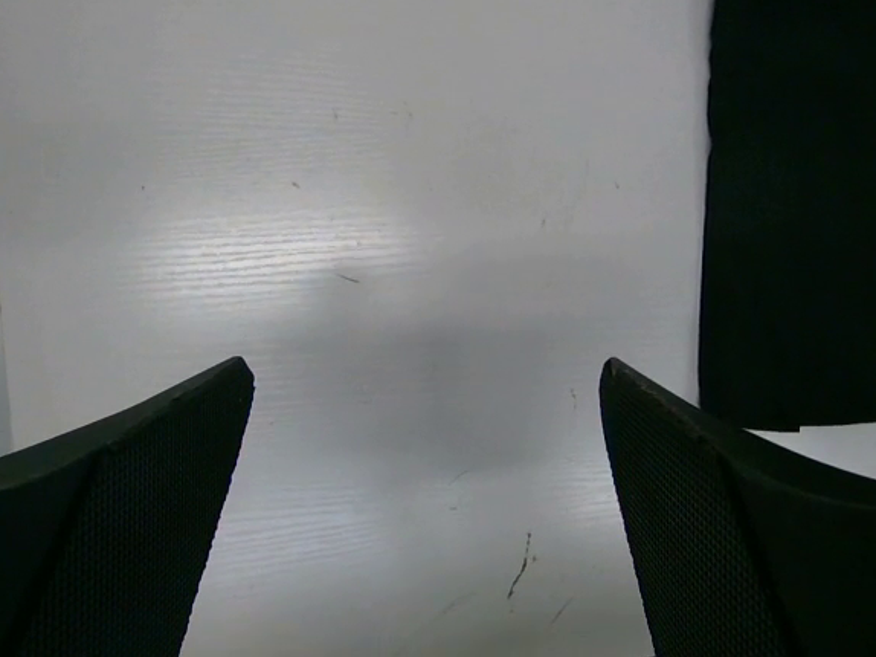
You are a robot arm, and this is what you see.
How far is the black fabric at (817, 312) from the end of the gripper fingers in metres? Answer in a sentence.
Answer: I'd put it at 0.326 m.
